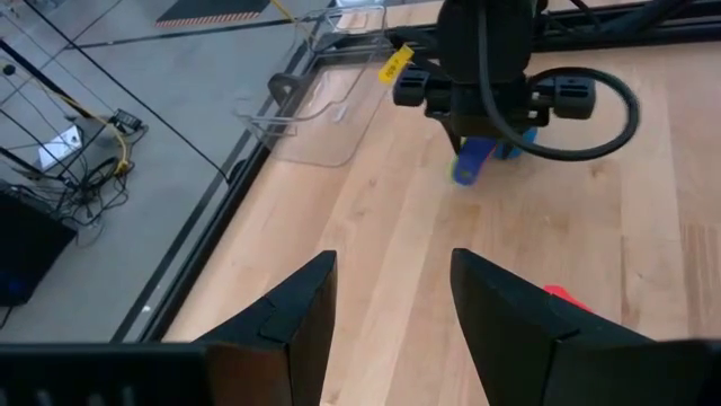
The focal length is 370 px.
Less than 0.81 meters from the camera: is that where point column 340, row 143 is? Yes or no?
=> yes
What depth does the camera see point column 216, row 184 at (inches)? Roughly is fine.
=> approx. 77 inches
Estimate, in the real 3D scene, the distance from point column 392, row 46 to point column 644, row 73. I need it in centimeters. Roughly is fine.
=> approx. 37 centimeters
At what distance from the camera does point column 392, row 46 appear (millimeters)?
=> approx. 630 millimeters
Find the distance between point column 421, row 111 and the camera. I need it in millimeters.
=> approx. 551 millimeters
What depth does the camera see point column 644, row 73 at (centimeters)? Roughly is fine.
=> approx. 46 centimeters
